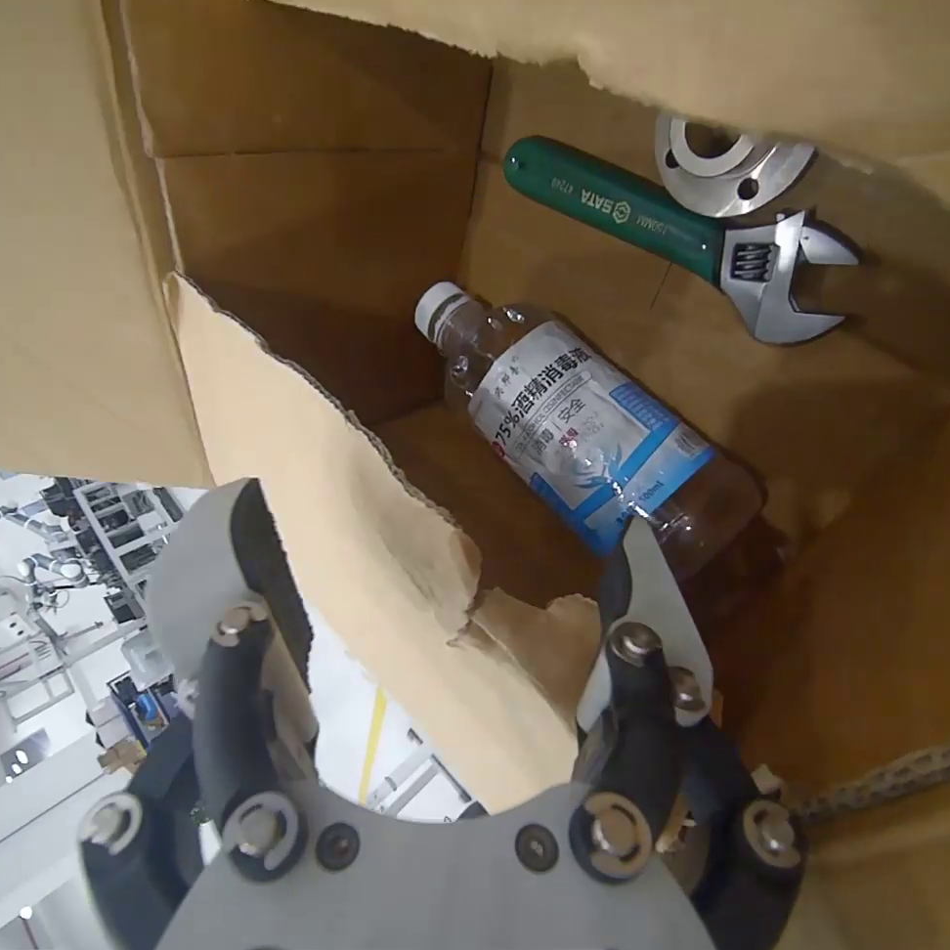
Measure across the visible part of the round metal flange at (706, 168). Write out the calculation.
Physical size ~ 4.7 cm
Opposite edges: (656, 157), (789, 187)
Size in pixels = sqrt((789 - 656)**2 + (187 - 157)**2) = 136 px
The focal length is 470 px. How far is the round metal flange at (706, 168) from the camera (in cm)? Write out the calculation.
Depth = focal length * physical size / size in pixels = 470 * 4.7 / 136 = 16.2 cm
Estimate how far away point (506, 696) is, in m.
0.13
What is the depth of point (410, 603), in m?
0.14
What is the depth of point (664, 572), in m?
0.11
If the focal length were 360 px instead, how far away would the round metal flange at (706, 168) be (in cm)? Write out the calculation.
Depth = focal length * physical size / size in pixels = 360 * 4.7 / 136 = 12.4 cm
